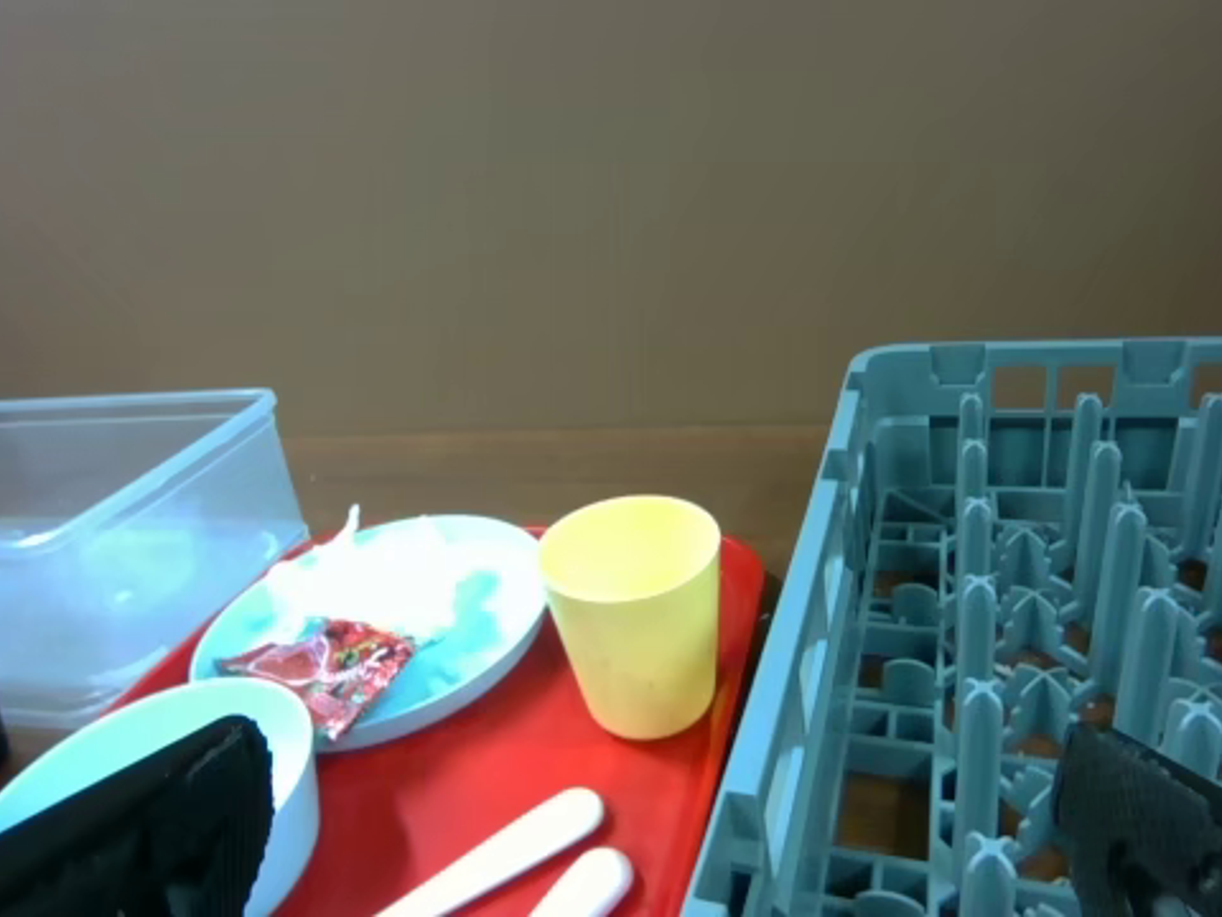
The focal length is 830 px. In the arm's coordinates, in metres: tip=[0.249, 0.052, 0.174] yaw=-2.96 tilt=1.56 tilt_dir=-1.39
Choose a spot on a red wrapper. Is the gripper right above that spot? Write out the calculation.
Red wrapper: at (344, 661)
Spot straight below the gripper: below the picture
Error right in the picture ≈ -0.168 m
Error up in the picture ≈ 0.232 m
Picture right, in the arm's axes = (cos(yaw), sin(yaw)) = (cos(-2.96), sin(-2.96)) = (-0.984, -0.181)
Picture up, in the arm's axes = (-sin(yaw), cos(yaw)) = (0.181, -0.984)
Move = error right × picture right + error up × picture up = -0.168 × (-0.984, -0.181) + 0.232 × (0.181, -0.984) = (0.207, -0.198) m
New position = tip + move = (0.249, 0.052) + (0.207, -0.198) = (0.456, -0.146) m
Length of the move = √(0.207² + (-0.198)²) = 0.286 m
Lined up (within 0.02 m)? 0.286 ≥ 0.02, so no
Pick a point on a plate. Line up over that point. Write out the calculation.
Plate: at (462, 663)
Spot straight below the gripper: below the picture
Error right in the picture ≈ -0.123 m
Error up in the picture ≈ 0.253 m
Picture right, in the arm's axes = (cos(yaw), sin(yaw)) = (cos(-2.96), sin(-2.96)) = (-0.984, -0.181)
Picture up, in the arm's axes = (-sin(yaw), cos(yaw)) = (0.181, -0.984)
Move = error right × picture right + error up × picture up = -0.123 × (-0.984, -0.181) + 0.253 × (0.181, -0.984) = (0.167, -0.227) m
New position = tip + move = (0.249, 0.052) + (0.167, -0.227) = (0.416, -0.175) m
Length of the move = √(0.167² + (-0.227)²) = 0.282 m
Lined up already (within 0.02 m)? 0.282 ≥ 0.02, so no
